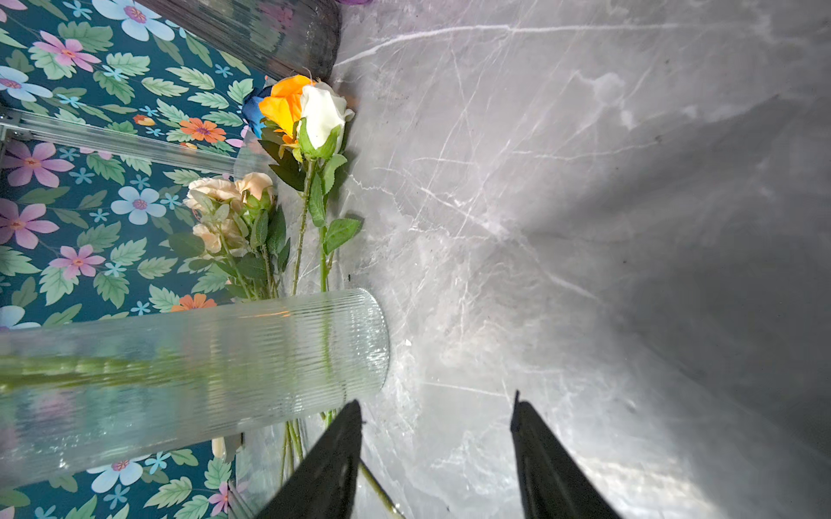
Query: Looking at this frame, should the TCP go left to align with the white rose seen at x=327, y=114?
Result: Yes.
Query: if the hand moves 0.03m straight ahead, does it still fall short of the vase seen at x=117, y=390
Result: Yes.
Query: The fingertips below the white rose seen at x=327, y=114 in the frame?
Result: Yes.
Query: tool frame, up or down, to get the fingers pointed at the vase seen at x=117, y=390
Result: down
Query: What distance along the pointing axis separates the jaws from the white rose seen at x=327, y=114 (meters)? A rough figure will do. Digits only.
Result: 0.22
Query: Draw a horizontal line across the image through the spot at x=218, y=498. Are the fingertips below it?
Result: No.
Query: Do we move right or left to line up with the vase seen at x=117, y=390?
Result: left
